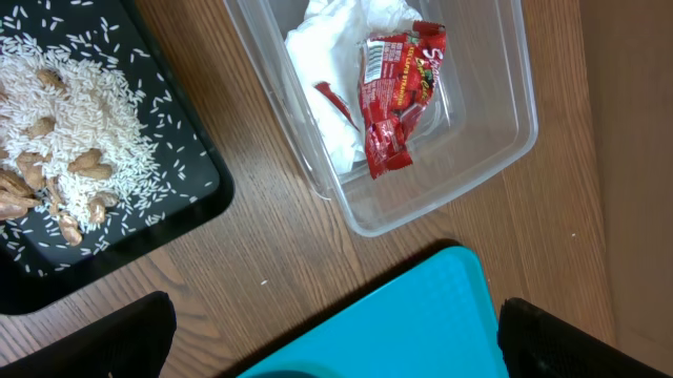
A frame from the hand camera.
Prompt: Need depth of point column 325, row 303 from the camera.
Response: Depth: 37.2 centimeters.

Prompt: Which would the camera see as farther away: point column 420, row 302 or point column 84, row 87?
Response: I'd go with point column 420, row 302.

Prompt: Is point column 29, row 149 less than 10 centimeters from the camera?
Response: no

Prompt: I'd like the distance from the camera to point column 436, row 97.
Response: 36.0 centimeters or so.

Prompt: Give the depth of point column 460, row 296 relative to the camera.
Response: About 44.0 centimeters.

Prompt: For this image, determine the depth of point column 603, row 156.
Response: Point column 603, row 156 sits about 47.4 centimeters away.

Prompt: How far from point column 325, row 303 is point column 420, row 302?
Response: Around 12.4 centimeters, point to point.

